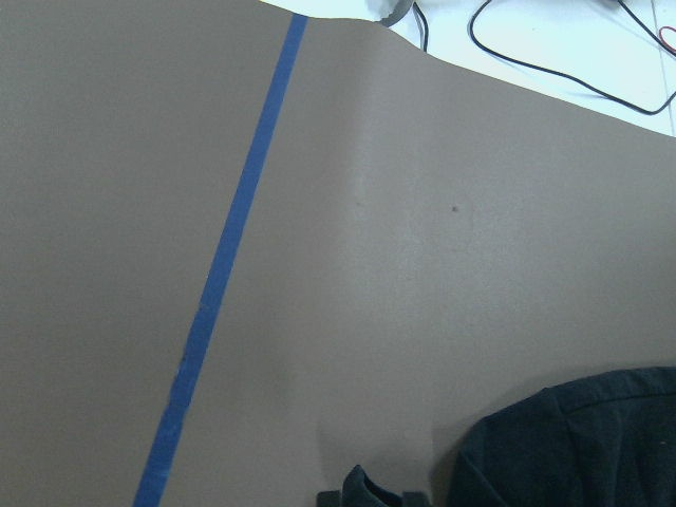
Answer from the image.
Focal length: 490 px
- camera depth of the point at 40,129: 10.0 inches
- the point at 145,205-the point at 375,162 closer to camera: The point at 145,205
- camera-to-point at 335,241 distance: 10.6 inches
- the point at 240,184 depth: 10.6 inches
- the point at 463,359 depth: 10.2 inches
